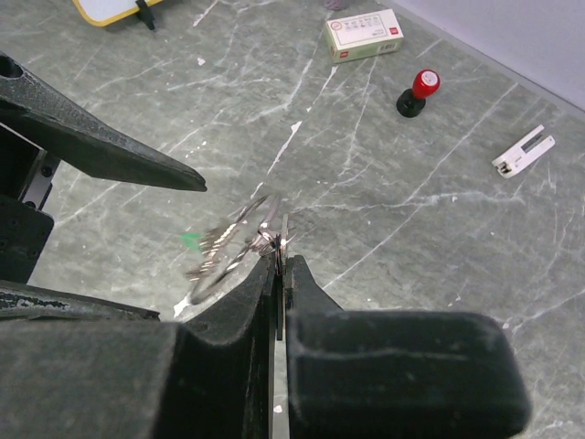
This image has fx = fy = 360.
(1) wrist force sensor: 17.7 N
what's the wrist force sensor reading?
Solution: 17.7 N
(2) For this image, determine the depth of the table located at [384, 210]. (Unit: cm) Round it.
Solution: Looks like 52 centimeters.
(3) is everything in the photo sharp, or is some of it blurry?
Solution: the shiny metal thing near the middle is blurry, while most of the rest looks fairly clear.
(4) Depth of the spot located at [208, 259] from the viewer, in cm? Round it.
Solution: 48 centimeters or so.
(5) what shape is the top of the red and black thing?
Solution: round, like a knob
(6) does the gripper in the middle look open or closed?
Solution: its tips look closed or very nearly closed.
